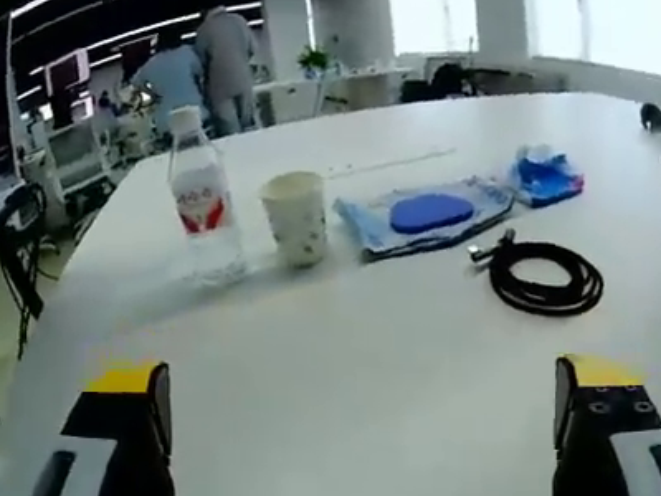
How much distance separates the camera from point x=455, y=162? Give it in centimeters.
58.2 centimeters
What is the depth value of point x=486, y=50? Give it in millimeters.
2630 millimeters
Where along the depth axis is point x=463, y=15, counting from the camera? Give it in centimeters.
280.8 centimeters
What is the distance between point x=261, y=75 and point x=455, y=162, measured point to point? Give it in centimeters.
566.0 centimeters
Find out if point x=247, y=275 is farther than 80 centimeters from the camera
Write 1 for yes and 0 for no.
0
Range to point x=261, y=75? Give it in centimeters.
532.9 centimeters
